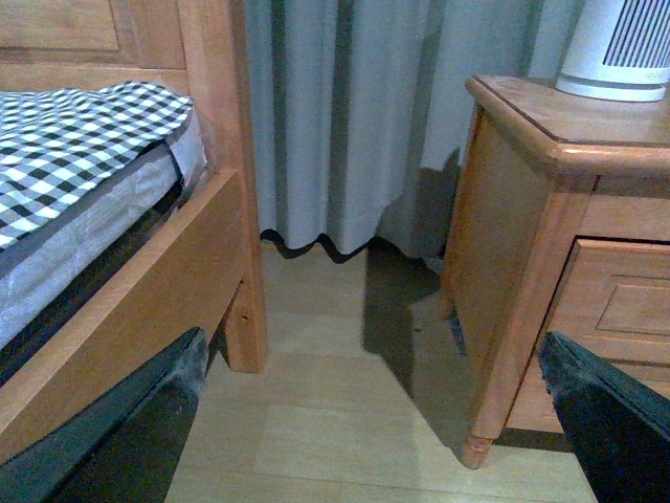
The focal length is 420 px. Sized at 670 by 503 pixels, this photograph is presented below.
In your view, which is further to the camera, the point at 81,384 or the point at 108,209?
the point at 108,209

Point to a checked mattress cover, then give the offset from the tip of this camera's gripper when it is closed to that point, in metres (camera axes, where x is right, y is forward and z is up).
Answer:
(74, 136), offset (-0.222, 0.238, 0.120)

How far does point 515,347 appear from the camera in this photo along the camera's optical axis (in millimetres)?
467

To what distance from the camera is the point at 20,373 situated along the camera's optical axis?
0.229 metres

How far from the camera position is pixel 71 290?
0.973 ft

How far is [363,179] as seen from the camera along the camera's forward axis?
94.9 centimetres

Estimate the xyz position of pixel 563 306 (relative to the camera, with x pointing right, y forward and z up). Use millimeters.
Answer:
(235, 426, -50)

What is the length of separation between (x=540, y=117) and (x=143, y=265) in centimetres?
40.1

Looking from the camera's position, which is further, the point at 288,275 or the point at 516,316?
the point at 288,275

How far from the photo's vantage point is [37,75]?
0.500 meters

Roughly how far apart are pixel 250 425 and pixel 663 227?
0.591m

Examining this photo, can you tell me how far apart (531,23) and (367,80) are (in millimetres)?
301

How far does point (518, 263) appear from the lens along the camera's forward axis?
0.439 meters

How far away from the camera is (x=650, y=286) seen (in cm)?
40.2

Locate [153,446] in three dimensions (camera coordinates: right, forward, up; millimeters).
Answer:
(-34, 78, -36)

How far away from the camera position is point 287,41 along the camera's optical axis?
79.1 cm

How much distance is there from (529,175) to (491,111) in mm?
144

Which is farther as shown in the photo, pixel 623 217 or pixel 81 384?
pixel 623 217
